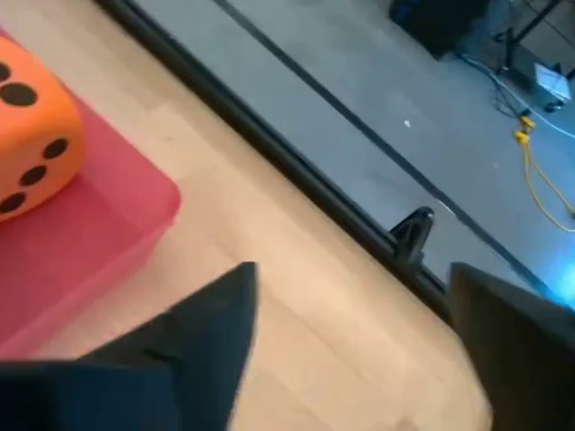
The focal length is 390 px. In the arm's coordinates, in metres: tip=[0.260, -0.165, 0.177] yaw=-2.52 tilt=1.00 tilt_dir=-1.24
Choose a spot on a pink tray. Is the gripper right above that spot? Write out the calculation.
Pink tray: pixel (29, 268)
Going straight down, the gripper lands at: (216, 386)
Error right in the image ≈ -0.124 m
Error up in the image ≈ 0.057 m
Image right, in the arm's axes = (cos(yaw), sin(yaw)) = (cos(-2.52), sin(-2.52)) = (-0.813, -0.582)
Image up, in the arm's axes = (-sin(yaw), cos(yaw)) = (0.582, -0.813)
Move = error right × image right + error up × image up = -0.124 × (-0.813, -0.582) + 0.057 × (0.582, -0.813) = (0.134, 0.026) m
New position = tip + move = (0.260, -0.165) + (0.134, 0.026) = (0.394, -0.139) m
Distance to move = √(0.134² + 0.026²) = 0.136 m
Lined up (within 0.02 m)? 0.136 ≥ 0.02, so no
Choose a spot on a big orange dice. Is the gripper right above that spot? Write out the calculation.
Big orange dice: pixel (10, 120)
Going straight down, the gripper lands at: (216, 386)
Error right in the image ≈ -0.138 m
Error up in the image ≈ 0.101 m
Image right, in the arm's axes = (cos(yaw), sin(yaw)) = (cos(-2.52), sin(-2.52)) = (-0.813, -0.582)
Image up, in the arm's axes = (-sin(yaw), cos(yaw)) = (0.582, -0.813)
Move = error right × image right + error up × image up = -0.138 × (-0.813, -0.582) + 0.101 × (0.582, -0.813) = (0.171, -0.002) m
New position = tip + move = (0.260, -0.165) + (0.171, -0.002) = (0.431, -0.167) m
Distance to move = √(0.171² + (-0.002)²) = 0.171 m
Lined up (within 0.02 m)? 0.171 ≥ 0.02, so no
